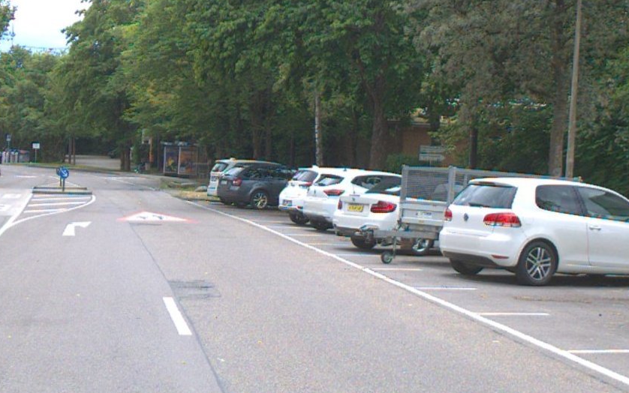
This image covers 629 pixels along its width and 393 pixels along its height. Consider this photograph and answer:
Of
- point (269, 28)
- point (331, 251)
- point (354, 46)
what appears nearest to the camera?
point (331, 251)

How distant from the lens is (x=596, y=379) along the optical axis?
9.44 m

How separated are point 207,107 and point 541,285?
43.1 meters

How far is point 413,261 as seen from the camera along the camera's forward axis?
2063cm

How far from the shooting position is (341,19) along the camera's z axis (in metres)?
36.0

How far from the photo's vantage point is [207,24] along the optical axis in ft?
127

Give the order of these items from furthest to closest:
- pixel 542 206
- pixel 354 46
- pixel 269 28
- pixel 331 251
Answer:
pixel 354 46 → pixel 269 28 → pixel 331 251 → pixel 542 206

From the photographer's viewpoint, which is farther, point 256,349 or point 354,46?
point 354,46

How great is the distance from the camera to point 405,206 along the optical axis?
2116 cm

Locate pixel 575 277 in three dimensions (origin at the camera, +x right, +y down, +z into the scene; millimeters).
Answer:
(3985, 1191, 19200)

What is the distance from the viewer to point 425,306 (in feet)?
45.3

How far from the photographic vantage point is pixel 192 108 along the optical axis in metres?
68.7

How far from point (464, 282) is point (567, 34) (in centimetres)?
1404

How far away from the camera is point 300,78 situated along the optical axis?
4576 centimetres

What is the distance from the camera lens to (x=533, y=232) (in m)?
17.6

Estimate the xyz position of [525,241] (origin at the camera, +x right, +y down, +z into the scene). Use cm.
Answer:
(295, 60, 1750)

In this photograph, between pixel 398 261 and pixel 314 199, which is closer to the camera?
pixel 398 261

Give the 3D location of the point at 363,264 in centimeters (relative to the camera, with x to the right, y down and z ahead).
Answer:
(77, 102, 1938)

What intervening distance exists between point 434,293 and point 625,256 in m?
3.87

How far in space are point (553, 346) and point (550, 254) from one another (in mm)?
6702

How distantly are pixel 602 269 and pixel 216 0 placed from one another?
22.8 metres

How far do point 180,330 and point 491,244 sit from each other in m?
7.64
